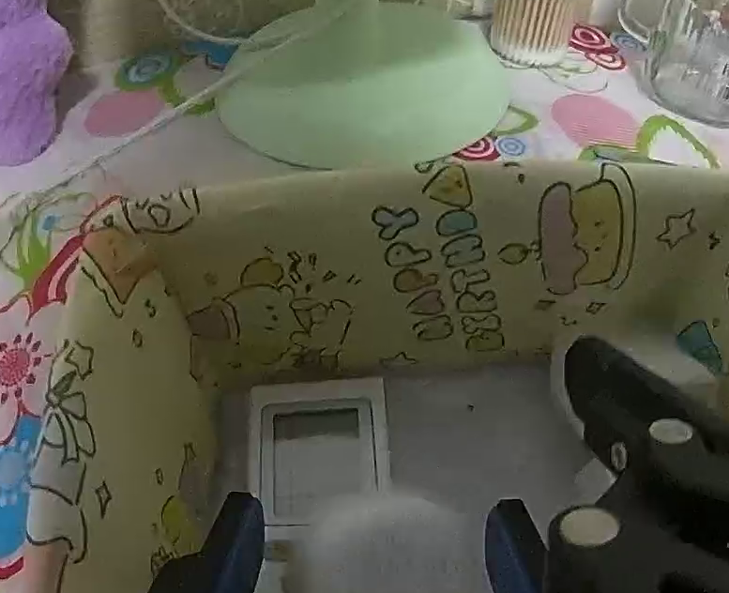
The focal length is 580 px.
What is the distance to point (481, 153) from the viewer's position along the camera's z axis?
297mm

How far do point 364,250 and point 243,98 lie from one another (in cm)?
20.2

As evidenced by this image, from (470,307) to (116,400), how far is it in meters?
0.104

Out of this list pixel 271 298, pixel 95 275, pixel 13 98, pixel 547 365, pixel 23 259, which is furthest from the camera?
pixel 13 98

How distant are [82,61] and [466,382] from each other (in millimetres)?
376

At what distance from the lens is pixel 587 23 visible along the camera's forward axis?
1.338 feet

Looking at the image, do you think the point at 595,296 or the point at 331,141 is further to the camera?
the point at 331,141

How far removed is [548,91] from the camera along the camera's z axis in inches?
13.25

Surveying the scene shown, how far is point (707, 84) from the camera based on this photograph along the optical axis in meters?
0.301

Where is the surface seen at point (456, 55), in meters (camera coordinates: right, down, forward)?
(0.054, -0.145, 0.321)

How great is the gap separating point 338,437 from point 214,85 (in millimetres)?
234

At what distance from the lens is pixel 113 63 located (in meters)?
0.381

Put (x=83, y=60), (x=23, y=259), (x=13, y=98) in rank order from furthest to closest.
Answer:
(x=83, y=60)
(x=13, y=98)
(x=23, y=259)

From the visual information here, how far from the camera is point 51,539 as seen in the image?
0.087 meters

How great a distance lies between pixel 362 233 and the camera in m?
0.147

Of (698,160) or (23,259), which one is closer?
(23,259)

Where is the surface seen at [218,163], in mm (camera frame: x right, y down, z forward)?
(-78, -72, 297)

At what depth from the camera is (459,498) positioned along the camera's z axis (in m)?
0.178

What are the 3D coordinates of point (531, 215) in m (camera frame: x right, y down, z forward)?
(0.044, -0.022, 0.148)

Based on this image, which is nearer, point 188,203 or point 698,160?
point 188,203

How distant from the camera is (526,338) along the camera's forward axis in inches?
7.31

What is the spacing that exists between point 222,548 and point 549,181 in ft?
0.378

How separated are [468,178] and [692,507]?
0.319 feet
